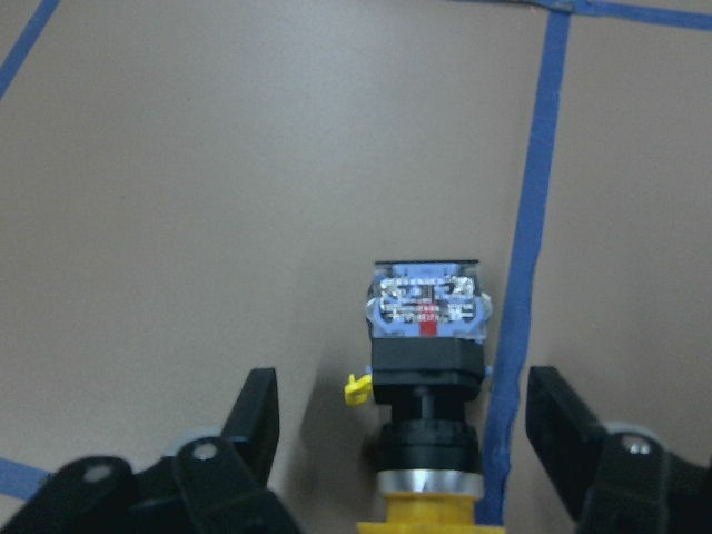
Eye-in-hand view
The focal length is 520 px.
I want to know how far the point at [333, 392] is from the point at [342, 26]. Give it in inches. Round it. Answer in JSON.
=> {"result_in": 7}
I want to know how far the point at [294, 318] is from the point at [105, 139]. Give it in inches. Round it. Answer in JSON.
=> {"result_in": 5}
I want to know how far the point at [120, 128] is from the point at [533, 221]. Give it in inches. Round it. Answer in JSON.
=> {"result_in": 7}
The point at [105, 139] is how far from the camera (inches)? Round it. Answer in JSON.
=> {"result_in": 9}
